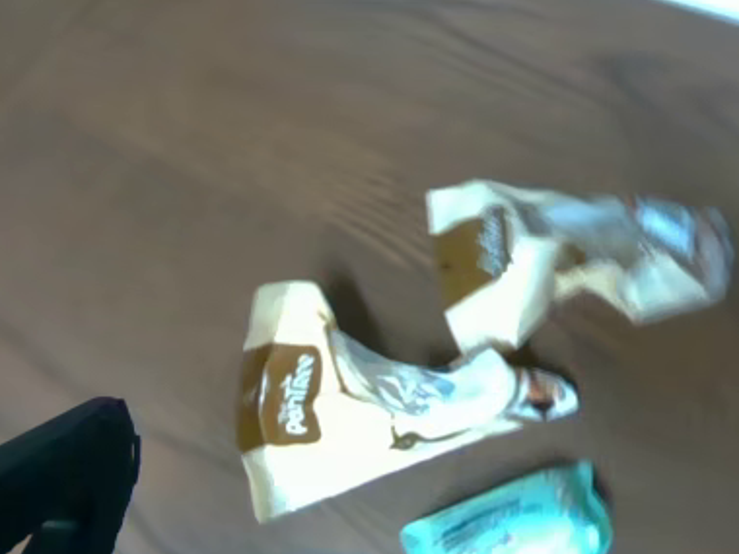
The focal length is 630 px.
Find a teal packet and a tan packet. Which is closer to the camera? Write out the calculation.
Teal packet: pixel (535, 521), depth ≈ 35.4 cm
Tan packet: pixel (535, 245), depth ≈ 42.6 cm
Compare the depths: 35.4 < 42.6
Closer: teal packet
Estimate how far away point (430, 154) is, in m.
0.54
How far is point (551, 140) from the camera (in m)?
0.53
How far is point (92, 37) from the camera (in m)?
0.64
